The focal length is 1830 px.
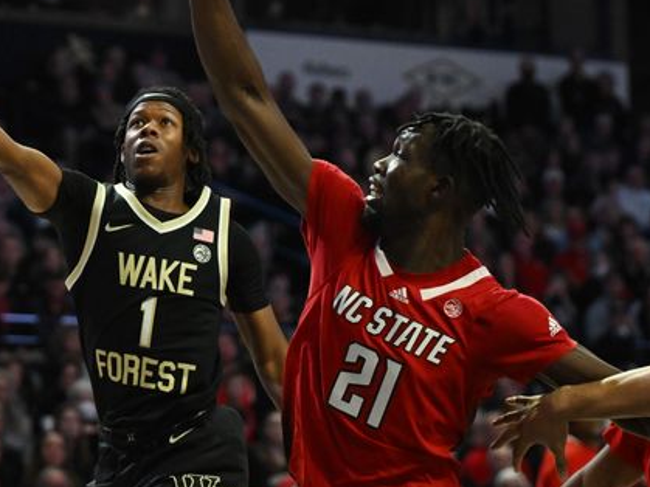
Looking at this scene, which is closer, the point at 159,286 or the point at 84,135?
the point at 159,286

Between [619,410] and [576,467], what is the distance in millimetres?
3944

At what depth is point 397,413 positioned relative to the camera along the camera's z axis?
526cm

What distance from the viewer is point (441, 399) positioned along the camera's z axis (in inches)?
210

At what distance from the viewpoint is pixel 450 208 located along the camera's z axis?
5.45 meters

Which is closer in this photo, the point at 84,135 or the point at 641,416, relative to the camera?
the point at 641,416

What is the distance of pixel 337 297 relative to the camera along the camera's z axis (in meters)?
5.35

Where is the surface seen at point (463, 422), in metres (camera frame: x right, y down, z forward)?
(0.41, 0.53, 5.42)

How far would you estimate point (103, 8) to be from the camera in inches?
907

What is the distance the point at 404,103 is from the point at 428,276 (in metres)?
14.6

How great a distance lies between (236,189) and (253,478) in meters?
5.58

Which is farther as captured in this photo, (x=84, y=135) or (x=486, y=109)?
(x=486, y=109)

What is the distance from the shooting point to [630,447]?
20.7 ft

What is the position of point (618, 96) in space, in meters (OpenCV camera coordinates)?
(3.59, -1.79, 22.39)

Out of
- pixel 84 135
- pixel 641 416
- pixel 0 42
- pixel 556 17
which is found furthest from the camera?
pixel 556 17

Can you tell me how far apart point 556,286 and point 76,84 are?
499 centimetres

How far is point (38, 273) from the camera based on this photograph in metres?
13.9

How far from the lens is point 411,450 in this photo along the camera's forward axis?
5301 mm

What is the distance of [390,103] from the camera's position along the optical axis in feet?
70.2

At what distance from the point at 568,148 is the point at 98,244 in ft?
47.2

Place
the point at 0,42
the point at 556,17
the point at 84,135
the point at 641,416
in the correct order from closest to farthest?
the point at 641,416 → the point at 84,135 → the point at 0,42 → the point at 556,17

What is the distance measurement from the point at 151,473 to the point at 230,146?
11.7 metres

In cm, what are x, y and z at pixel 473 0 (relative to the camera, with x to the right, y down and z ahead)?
(205, -334, 2513)
